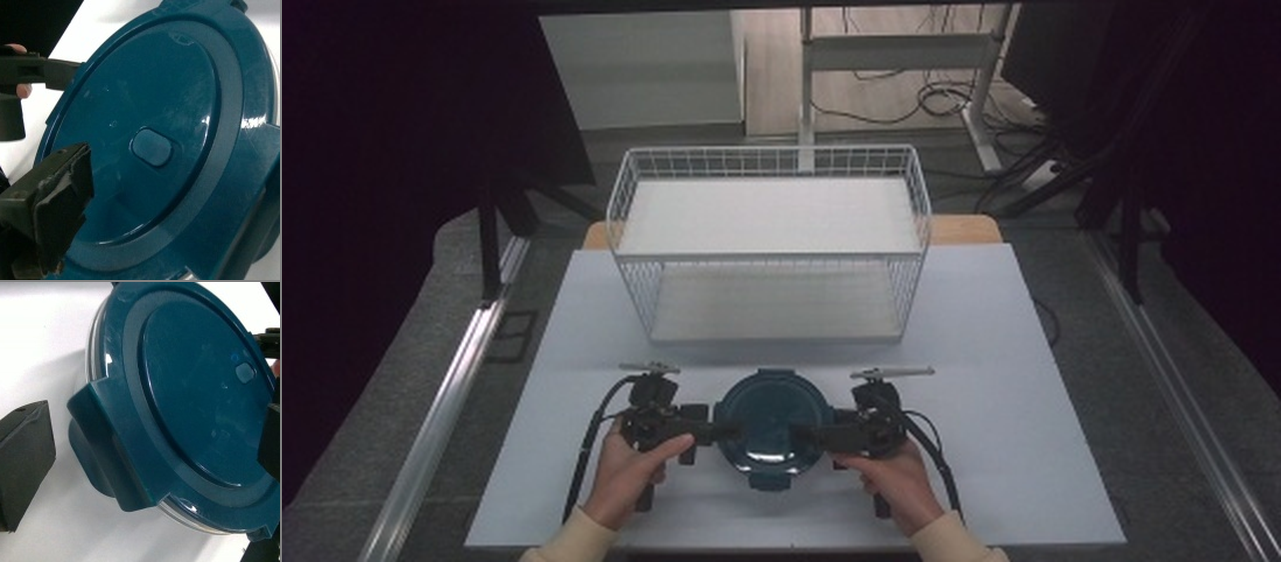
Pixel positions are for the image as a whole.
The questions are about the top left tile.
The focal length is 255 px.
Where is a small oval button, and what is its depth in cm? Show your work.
Location: (152, 147)
Edges: (145, 160), (158, 133)
Size in the image = √((158 - 145)² + (160 - 133)²) = 30 px
Actual size ≈ 1.1 cm
Depth = focal length × actual size / size in the image = 255 × 1.1 / 30 = 9.3 cm
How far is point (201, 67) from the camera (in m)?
0.101
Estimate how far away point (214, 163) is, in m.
0.083
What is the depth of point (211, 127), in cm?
8.7
